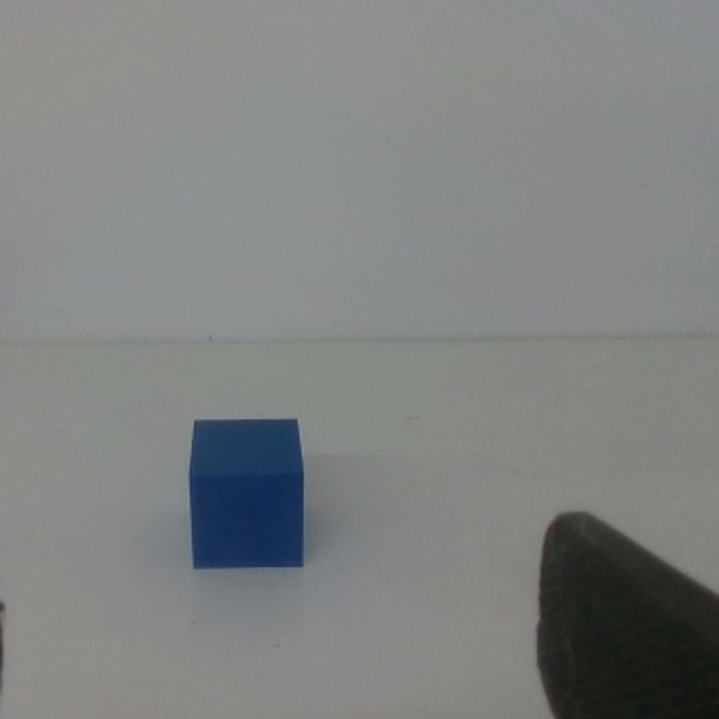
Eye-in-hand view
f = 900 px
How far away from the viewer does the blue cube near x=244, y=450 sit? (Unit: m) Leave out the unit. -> 0.417
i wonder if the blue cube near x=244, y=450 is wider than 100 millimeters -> no
